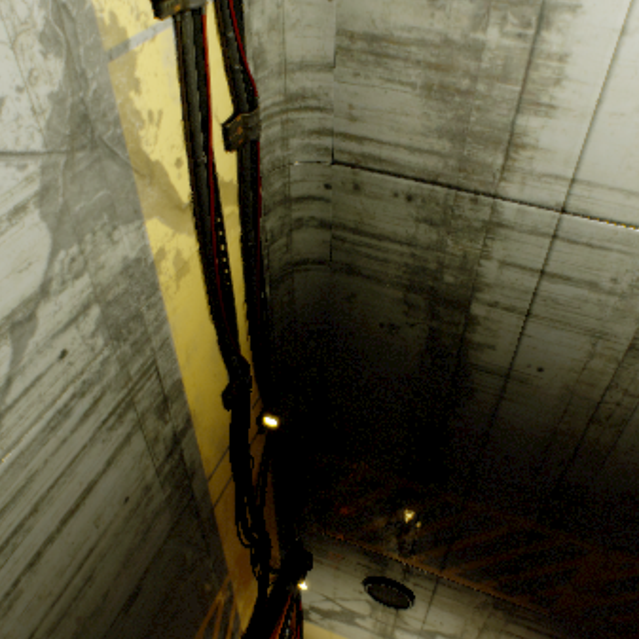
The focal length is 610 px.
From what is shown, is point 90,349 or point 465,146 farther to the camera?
point 465,146

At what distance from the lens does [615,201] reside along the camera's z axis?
4080mm

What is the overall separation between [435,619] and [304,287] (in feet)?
21.5

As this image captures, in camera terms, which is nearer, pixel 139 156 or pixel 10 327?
pixel 10 327

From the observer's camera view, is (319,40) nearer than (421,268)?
Yes

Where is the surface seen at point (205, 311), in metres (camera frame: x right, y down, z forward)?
(-0.79, -0.05, 4.29)

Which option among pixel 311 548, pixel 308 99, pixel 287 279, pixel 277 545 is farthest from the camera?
pixel 311 548

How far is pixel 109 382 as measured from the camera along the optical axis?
11.2 ft

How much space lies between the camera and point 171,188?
3502mm

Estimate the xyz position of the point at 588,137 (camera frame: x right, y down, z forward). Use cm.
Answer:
(173, -116, 388)

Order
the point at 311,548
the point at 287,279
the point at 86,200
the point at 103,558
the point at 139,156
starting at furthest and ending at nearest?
the point at 311,548 → the point at 287,279 → the point at 103,558 → the point at 139,156 → the point at 86,200

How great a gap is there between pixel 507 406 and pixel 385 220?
2218 millimetres

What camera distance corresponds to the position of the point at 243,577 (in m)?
6.91

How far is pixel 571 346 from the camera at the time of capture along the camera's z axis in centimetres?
498

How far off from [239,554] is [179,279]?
154 inches

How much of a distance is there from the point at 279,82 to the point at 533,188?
1.92m

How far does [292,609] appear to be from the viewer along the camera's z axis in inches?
391

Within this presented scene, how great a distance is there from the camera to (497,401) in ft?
18.8

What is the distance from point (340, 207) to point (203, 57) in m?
1.90

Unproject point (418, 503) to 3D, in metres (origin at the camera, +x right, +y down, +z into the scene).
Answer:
(1.23, 2.29, 7.40)

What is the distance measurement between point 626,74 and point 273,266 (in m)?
2.93

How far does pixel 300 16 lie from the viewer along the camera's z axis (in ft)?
13.3

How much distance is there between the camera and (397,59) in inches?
160
